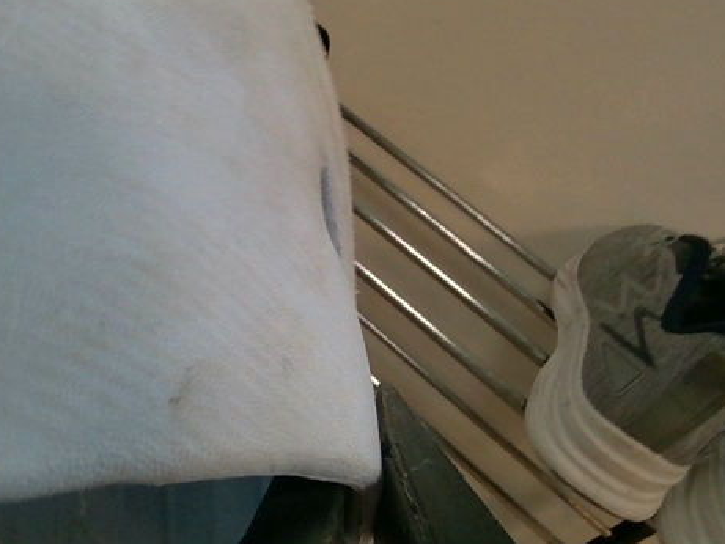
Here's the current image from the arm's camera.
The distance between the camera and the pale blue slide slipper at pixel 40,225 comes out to 5.8 centimeters.
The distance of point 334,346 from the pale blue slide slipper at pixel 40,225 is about 3.6 centimeters.
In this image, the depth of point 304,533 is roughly 6.5 centimeters.
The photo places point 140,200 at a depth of 6.1 centimeters.
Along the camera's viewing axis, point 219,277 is 6.4 centimeters out.
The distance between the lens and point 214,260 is 6.4 centimeters.
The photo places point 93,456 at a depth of 5.6 centimeters.
